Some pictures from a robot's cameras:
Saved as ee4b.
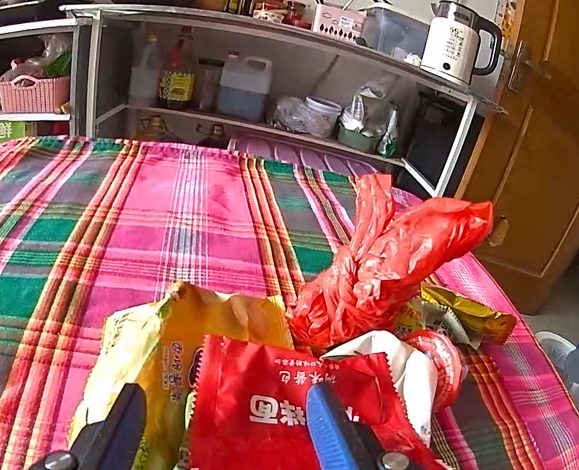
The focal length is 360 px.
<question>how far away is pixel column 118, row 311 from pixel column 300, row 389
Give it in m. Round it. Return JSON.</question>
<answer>{"result_m": 0.12}</answer>
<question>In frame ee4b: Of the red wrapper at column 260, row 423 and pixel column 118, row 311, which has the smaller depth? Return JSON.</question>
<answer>{"result": "red wrapper at column 260, row 423"}</answer>
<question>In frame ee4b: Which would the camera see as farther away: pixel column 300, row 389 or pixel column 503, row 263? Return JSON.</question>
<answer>{"result": "pixel column 503, row 263"}</answer>
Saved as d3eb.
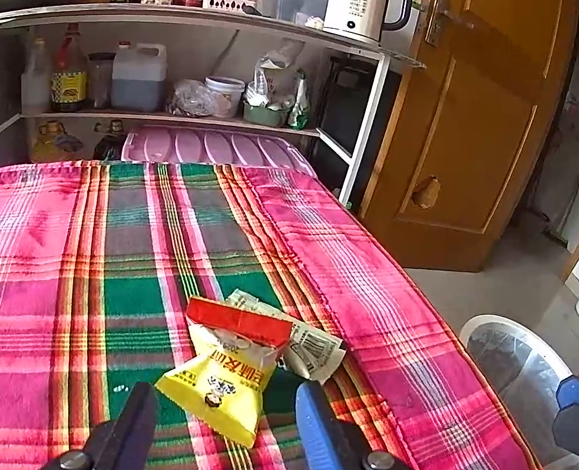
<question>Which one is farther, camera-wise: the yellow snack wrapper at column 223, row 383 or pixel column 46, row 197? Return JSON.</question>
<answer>{"result": "pixel column 46, row 197"}</answer>
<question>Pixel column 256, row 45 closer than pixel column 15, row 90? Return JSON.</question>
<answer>{"result": false}</answer>
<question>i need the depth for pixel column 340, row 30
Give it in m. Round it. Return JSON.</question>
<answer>{"result_m": 0.79}</answer>
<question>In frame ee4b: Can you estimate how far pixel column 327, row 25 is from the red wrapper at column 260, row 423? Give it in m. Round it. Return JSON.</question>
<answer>{"result_m": 1.07}</answer>
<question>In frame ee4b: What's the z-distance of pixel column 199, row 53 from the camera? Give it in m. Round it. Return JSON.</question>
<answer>{"result_m": 1.10}</answer>
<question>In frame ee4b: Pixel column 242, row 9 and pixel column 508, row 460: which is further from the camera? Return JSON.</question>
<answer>{"result": "pixel column 242, row 9"}</answer>
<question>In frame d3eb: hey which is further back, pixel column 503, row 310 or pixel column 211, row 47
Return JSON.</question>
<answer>{"result": "pixel column 503, row 310"}</answer>
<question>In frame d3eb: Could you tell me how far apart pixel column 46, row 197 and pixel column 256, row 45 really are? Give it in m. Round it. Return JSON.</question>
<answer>{"result_m": 1.09}</answer>
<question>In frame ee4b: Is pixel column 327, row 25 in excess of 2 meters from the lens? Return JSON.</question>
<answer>{"result": false}</answer>
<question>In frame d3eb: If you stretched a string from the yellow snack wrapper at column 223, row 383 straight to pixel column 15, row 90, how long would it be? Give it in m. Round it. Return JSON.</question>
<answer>{"result_m": 1.16}</answer>
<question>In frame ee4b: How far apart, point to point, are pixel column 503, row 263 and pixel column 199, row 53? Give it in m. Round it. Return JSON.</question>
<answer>{"result_m": 1.36}</answer>
